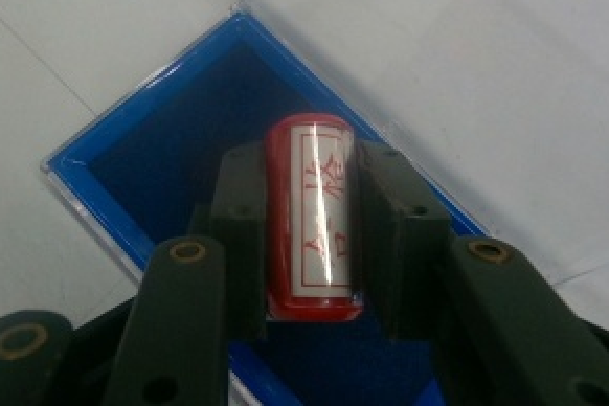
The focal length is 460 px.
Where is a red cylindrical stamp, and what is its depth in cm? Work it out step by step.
Location: (308, 145)
Opposite edges: (312, 113), (315, 319)
Size in pixels = √((315 − 312)² + (319 − 113)²) = 206 px
Actual size ≈ 4.0 cm
Distance = focal length × actual size ÷ size in pixels = 460 × 4.0 ÷ 206 = 8.9 cm
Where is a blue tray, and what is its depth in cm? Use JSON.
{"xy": [134, 168], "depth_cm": 13.9}
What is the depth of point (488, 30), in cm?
18.4
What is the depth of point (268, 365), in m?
0.127
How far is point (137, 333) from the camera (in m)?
0.053
